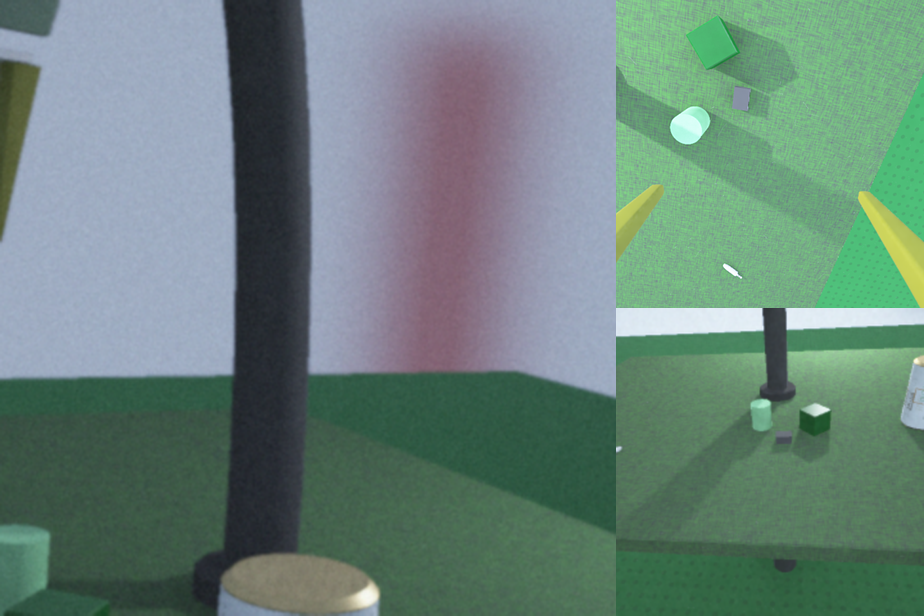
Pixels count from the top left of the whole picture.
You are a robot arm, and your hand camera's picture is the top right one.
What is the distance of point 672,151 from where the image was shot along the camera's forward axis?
37.0 cm

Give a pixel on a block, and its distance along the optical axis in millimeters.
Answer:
(741, 98), 328 millimeters

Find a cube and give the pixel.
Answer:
[713,43]

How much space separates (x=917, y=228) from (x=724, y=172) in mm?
1318

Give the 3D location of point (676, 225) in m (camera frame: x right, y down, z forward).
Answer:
(-0.161, 0.124, 0.420)

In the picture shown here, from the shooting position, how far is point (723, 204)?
0.407 metres

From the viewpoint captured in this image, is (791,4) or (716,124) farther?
(716,124)

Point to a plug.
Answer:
(731, 270)

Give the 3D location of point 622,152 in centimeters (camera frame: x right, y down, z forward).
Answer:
(-22.4, -0.1, 36.8)

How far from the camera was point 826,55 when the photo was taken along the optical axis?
0.326m

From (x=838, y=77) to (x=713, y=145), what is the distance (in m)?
0.205

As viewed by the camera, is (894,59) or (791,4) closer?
(791,4)

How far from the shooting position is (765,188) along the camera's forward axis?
39.8 centimetres

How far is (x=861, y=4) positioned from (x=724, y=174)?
0.299 m

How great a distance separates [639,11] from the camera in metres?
0.301

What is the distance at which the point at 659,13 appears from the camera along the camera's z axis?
0.302m

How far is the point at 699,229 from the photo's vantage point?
0.425m

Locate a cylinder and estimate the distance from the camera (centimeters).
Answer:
(690, 125), 30.4 centimeters

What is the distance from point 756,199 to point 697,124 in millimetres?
165

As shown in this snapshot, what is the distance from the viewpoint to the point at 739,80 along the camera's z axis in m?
0.334

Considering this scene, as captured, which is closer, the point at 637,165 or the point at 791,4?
the point at 791,4
